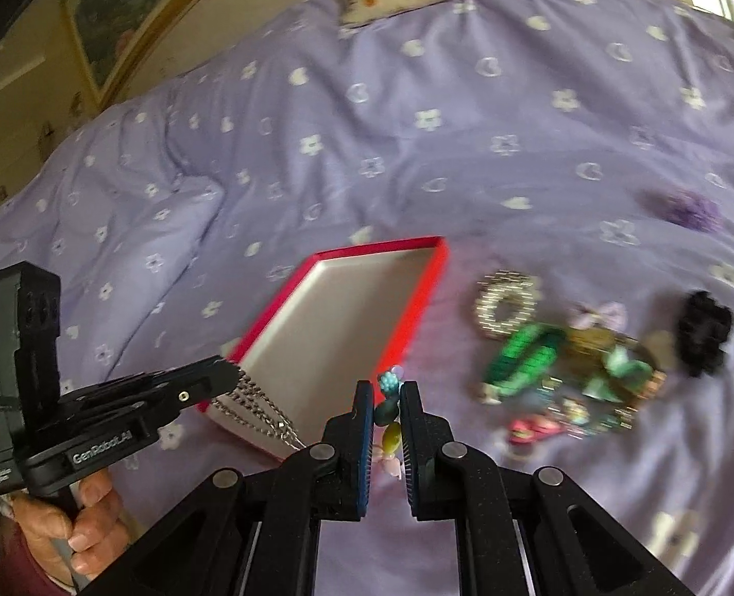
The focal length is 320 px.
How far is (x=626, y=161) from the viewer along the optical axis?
1.061 feet

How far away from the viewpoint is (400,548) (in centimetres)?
14.5

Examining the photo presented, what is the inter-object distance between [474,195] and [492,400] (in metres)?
0.31

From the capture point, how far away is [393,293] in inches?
14.19

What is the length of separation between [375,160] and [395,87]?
0.15 m

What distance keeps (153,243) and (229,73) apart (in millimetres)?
444

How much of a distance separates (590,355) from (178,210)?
0.86 m

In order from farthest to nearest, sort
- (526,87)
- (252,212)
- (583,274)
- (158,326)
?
(252,212), (158,326), (526,87), (583,274)

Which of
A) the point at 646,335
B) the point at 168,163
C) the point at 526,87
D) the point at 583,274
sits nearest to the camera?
the point at 646,335

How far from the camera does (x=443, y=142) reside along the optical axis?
0.49 meters

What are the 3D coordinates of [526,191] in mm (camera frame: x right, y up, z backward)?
(217, 149, -380)

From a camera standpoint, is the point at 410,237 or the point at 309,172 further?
the point at 309,172

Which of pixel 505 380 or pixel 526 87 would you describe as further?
pixel 526 87

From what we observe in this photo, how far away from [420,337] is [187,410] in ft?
1.00

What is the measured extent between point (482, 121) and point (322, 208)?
331 mm

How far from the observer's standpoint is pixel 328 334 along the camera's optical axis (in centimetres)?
35.8

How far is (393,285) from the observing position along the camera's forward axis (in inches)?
14.63

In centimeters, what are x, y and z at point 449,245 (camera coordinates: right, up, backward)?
(10.2, 6.6, -38.1)

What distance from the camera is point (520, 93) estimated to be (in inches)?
16.00

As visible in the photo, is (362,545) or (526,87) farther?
(526,87)

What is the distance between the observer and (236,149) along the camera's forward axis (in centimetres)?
67.4

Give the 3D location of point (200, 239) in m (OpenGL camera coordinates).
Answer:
(-0.442, 0.156, -0.747)

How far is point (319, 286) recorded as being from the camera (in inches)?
17.61
